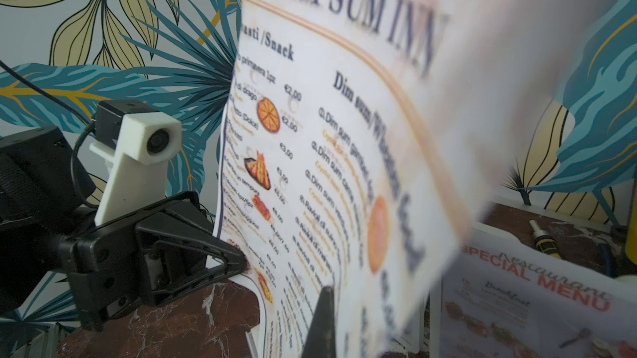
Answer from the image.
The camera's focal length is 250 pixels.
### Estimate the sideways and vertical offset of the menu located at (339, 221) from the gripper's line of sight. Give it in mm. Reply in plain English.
About 2 mm right and 23 mm up.

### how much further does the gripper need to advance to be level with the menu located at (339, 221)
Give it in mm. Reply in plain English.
14 mm in the pointing direction.

